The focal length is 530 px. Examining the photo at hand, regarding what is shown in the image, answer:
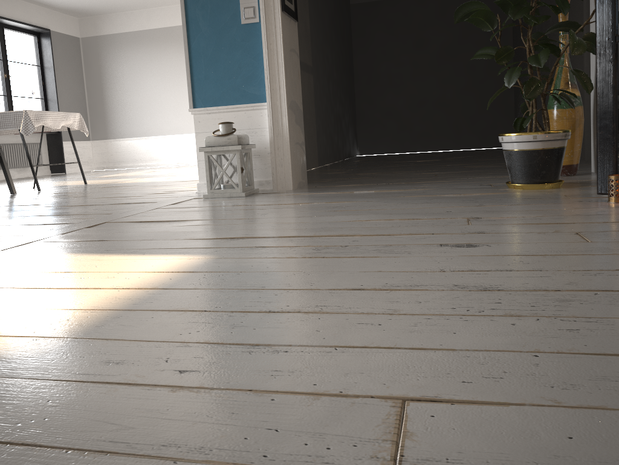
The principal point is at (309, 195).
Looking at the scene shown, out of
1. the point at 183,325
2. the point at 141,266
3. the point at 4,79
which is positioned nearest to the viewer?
the point at 183,325

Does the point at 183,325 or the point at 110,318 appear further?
the point at 110,318

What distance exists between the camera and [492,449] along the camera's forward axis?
55cm

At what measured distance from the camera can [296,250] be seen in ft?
5.26

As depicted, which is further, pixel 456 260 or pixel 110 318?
pixel 456 260

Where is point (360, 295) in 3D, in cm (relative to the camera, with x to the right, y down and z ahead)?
(11, 21, 111)

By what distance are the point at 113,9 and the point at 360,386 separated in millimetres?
10773

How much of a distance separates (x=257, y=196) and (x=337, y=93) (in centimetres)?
470

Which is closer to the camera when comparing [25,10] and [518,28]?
[518,28]

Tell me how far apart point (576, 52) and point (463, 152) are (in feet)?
19.0

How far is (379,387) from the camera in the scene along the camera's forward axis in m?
0.70

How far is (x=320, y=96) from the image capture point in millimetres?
6616

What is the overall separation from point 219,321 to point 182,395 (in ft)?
0.95

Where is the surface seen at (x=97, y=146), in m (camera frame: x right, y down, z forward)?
(-4.26, -0.98, 10.75)

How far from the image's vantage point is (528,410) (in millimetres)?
618

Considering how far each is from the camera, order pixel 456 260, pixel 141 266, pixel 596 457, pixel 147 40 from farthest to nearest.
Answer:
pixel 147 40, pixel 141 266, pixel 456 260, pixel 596 457

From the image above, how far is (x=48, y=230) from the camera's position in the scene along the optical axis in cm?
240

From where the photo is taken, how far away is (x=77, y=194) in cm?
449

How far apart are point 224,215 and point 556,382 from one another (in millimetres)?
1994

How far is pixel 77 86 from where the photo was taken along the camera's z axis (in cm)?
1042

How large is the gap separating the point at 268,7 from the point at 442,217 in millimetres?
2107

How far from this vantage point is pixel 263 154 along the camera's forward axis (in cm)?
366

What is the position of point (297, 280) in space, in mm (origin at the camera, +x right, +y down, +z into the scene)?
(-28, 199, 1264)
